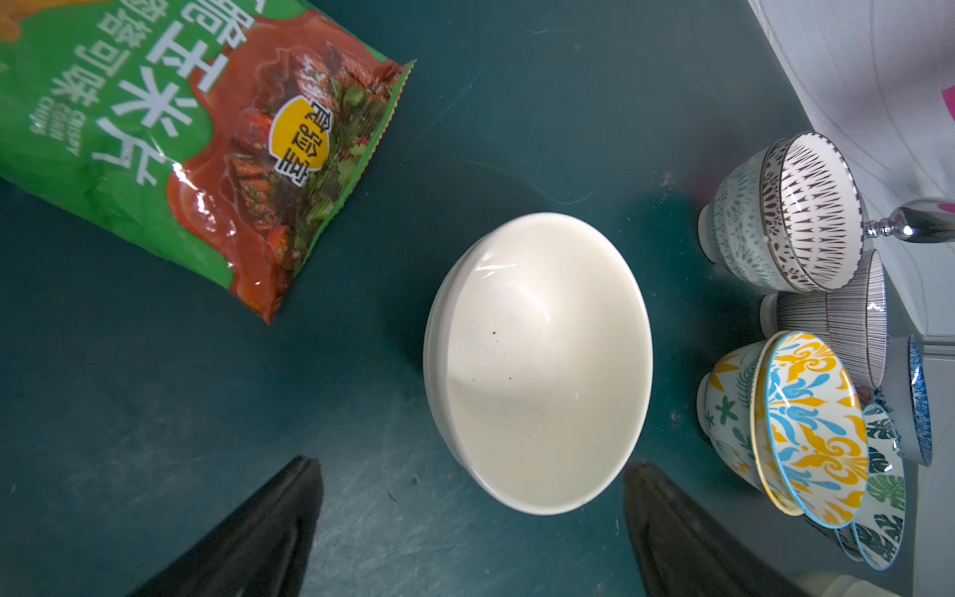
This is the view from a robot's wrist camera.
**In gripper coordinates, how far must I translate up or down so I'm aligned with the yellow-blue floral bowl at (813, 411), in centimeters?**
Move the gripper 10.3 cm down.

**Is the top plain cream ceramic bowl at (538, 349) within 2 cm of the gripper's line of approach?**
No

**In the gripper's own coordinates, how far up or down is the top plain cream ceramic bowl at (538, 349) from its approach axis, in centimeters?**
It's 2.7 cm down in the gripper's frame.

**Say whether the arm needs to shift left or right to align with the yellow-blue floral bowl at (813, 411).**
Right, no doubt.

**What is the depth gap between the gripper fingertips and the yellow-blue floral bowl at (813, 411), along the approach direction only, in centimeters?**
Roughly 12.6 cm ahead of the tips.

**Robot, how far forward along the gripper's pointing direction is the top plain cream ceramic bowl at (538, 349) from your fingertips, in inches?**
Estimated 3.8 in.

